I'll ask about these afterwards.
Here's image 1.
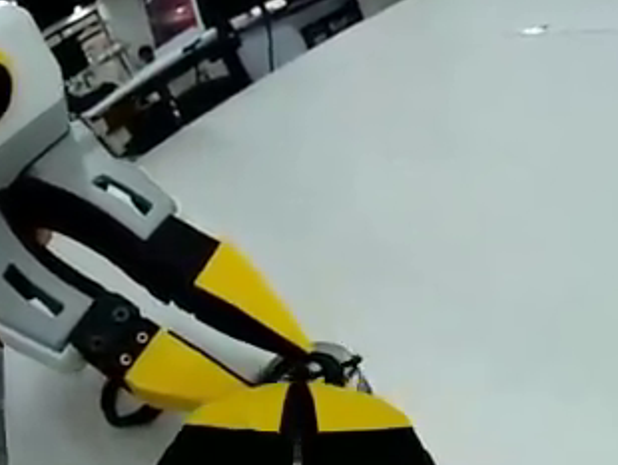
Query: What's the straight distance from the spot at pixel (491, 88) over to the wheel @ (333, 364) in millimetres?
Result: 267
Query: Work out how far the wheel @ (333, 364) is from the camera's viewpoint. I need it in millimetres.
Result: 140
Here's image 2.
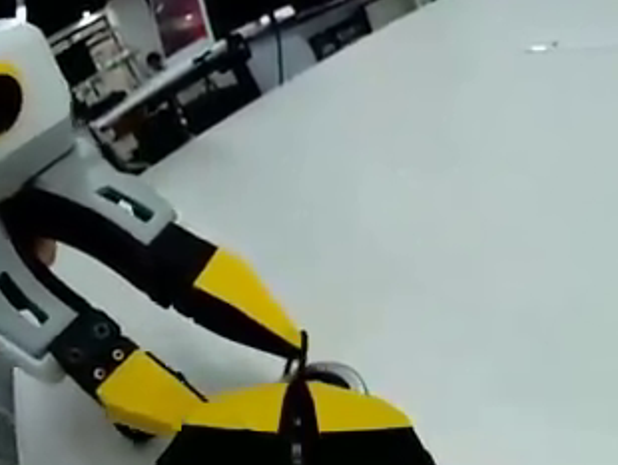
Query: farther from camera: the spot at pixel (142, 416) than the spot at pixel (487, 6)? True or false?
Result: false
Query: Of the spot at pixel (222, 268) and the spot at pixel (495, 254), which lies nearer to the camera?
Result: spot at pixel (222, 268)
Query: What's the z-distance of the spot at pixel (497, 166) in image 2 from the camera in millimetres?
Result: 245
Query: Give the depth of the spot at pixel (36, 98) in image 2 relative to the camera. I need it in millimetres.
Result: 124
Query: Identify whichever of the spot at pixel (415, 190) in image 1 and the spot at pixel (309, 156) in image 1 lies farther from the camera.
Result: spot at pixel (309, 156) in image 1
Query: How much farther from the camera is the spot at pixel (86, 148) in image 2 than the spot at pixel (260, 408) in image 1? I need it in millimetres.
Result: 77
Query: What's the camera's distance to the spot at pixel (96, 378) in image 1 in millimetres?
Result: 212
